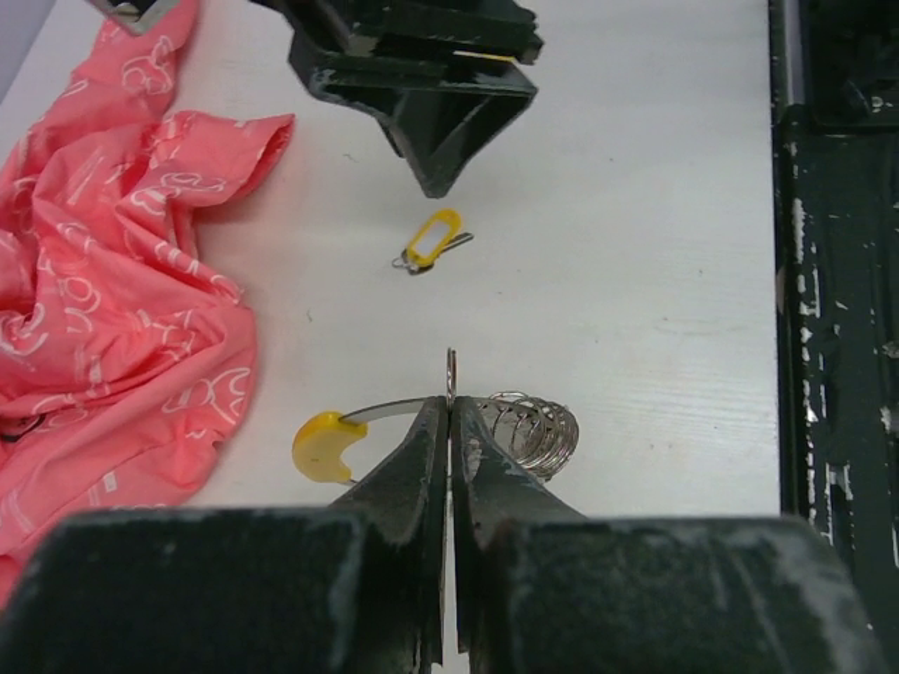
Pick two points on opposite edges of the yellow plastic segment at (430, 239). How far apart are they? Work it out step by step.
Physical span ≈ 4.9 cm
Edges: (412, 262), (455, 212)
Span in pixels = √((455 − 412)² + (262 − 212)²) = 66 px
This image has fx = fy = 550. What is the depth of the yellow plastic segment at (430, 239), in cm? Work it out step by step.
Distance from the camera = focal length × physical span / span in pixels = 550 × 4.9 / 66 = 40.8 cm
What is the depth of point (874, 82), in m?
0.37
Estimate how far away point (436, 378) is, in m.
0.36
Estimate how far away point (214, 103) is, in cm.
48.5
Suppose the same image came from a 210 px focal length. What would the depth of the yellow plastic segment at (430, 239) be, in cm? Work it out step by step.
Distance from the camera = focal length × physical span / span in pixels = 210 × 4.9 / 66 = 15.6 cm
